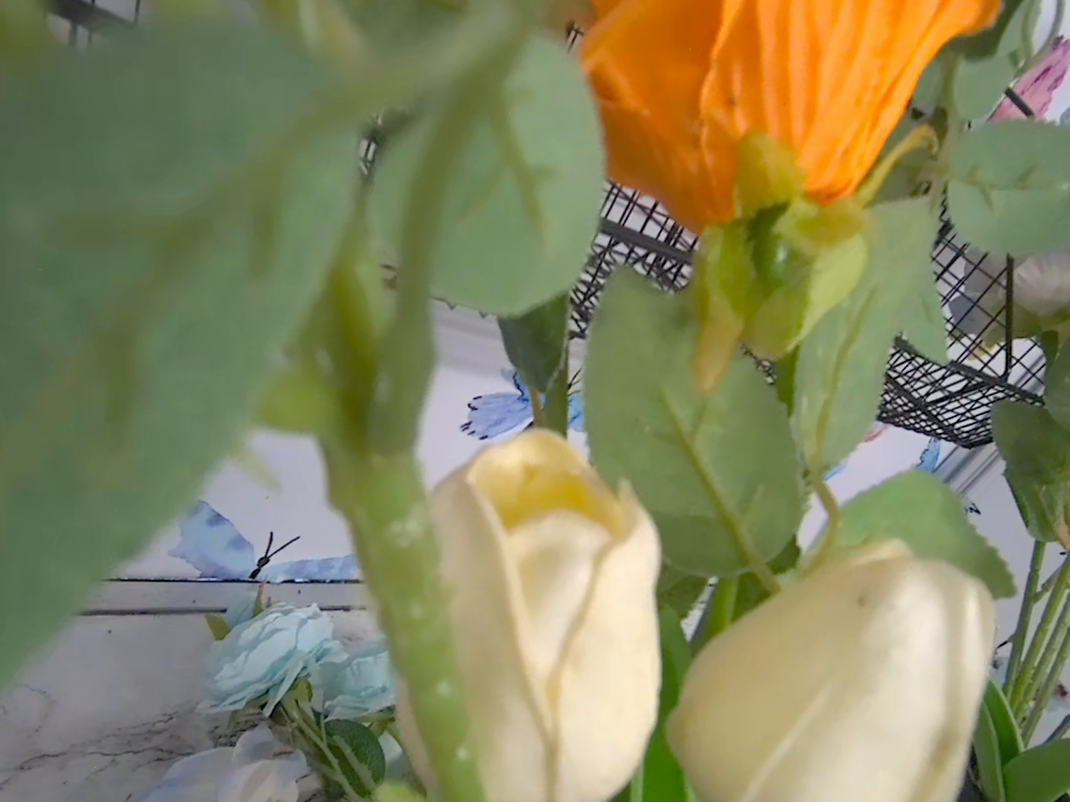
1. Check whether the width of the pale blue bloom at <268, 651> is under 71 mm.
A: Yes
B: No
A: Yes
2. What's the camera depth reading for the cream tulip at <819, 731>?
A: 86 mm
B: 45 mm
A: 86 mm
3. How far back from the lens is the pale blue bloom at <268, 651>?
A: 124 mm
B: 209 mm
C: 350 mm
C: 350 mm
